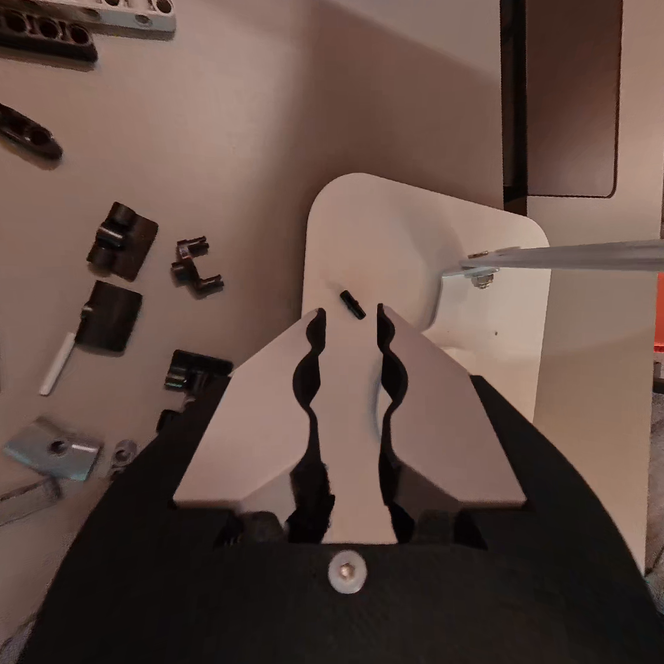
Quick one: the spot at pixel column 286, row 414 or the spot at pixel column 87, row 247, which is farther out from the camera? the spot at pixel column 87, row 247
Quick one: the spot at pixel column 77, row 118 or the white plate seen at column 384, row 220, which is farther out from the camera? the white plate seen at column 384, row 220
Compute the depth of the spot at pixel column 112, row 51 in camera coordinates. approximately 13.0 cm
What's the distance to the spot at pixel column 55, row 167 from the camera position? approximately 12.6 cm
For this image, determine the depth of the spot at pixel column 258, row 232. approximately 15.2 cm
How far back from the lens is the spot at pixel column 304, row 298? approximately 15.8 cm
